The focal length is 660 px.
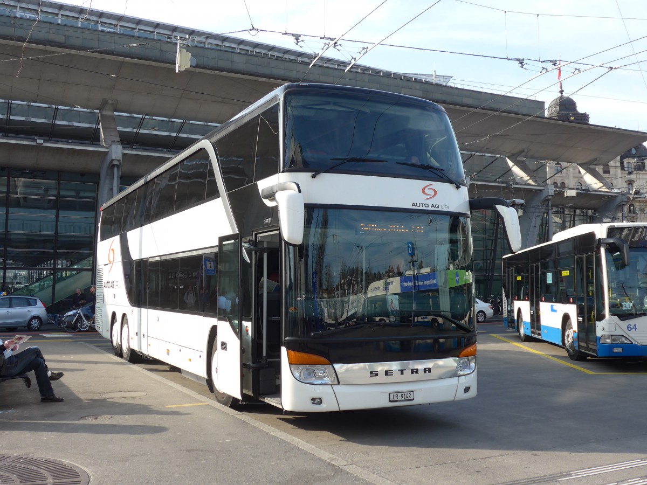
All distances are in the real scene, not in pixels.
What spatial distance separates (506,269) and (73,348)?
14944 mm

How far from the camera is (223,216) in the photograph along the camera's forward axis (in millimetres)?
9406

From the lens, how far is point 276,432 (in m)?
7.75

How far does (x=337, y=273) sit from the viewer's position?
7344 millimetres

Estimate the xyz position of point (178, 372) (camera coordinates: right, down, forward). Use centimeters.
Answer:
(-306, 273, 1383)

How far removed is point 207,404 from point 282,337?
9.56ft

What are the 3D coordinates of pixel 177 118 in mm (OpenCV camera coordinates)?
(-7047, -5983, 31609)

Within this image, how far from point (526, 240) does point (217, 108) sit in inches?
927

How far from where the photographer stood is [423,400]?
24.9ft

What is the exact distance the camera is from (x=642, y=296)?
13359 mm

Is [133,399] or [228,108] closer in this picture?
[133,399]

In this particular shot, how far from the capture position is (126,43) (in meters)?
27.0

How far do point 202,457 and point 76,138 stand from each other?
3027cm

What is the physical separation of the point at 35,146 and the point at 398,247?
87.9 ft

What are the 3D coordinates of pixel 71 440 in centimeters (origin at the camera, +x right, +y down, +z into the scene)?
(-280, 220, 730)

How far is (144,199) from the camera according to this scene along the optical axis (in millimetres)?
14125

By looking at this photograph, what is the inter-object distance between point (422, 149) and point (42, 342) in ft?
54.7

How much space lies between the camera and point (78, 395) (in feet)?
34.2

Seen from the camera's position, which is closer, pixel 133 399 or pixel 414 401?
pixel 414 401

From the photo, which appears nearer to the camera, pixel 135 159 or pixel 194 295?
pixel 194 295

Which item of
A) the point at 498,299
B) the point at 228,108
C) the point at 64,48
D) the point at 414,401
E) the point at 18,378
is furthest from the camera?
the point at 498,299

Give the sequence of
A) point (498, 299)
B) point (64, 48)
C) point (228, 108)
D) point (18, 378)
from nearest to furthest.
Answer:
point (18, 378) → point (64, 48) → point (228, 108) → point (498, 299)

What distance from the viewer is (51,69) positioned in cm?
2692
